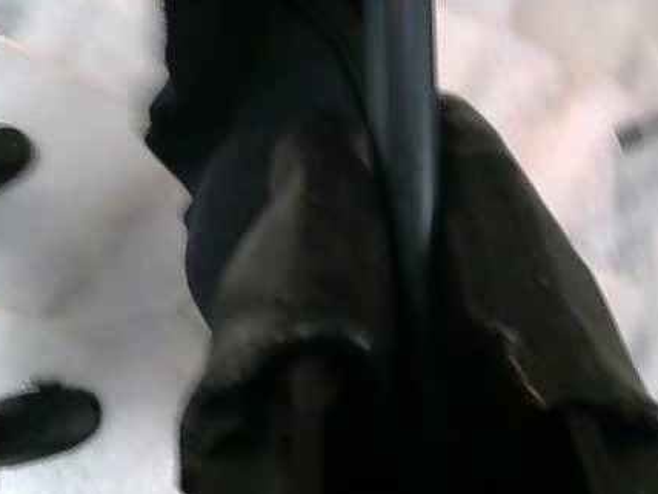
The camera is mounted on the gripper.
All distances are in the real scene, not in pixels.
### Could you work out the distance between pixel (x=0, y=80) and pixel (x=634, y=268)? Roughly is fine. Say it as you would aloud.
eight hundred forty-one millimetres

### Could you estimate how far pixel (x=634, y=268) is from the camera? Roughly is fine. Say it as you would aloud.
eight hundred forty-four millimetres

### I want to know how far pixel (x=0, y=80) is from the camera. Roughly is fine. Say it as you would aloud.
seven hundred twenty-four millimetres

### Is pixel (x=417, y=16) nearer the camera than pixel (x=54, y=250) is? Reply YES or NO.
YES

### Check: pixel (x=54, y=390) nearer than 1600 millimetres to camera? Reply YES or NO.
YES

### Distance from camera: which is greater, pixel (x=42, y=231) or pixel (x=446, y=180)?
pixel (x=42, y=231)

